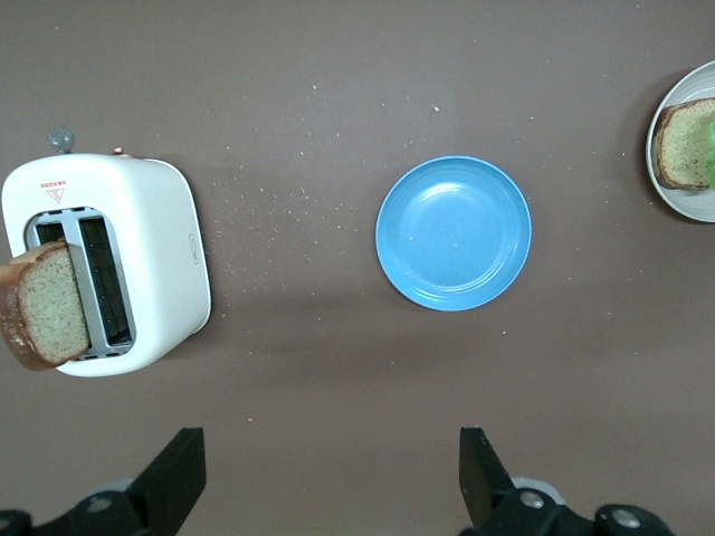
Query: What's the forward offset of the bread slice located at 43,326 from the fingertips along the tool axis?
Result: About 20.8 centimetres.
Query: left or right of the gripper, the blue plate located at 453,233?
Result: Right.
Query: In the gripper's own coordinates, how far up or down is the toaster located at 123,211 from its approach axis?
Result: Up 9.8 centimetres.
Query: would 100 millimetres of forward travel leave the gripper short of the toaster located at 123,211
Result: Yes.
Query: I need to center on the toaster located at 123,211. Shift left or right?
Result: Left.
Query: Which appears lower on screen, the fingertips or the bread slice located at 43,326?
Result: The fingertips.
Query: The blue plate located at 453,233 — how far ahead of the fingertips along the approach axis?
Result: About 41.2 centimetres.
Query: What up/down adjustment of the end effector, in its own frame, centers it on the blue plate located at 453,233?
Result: Up 7.7 centimetres.
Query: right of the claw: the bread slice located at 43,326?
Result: No.
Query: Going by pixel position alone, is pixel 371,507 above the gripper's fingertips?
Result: No.
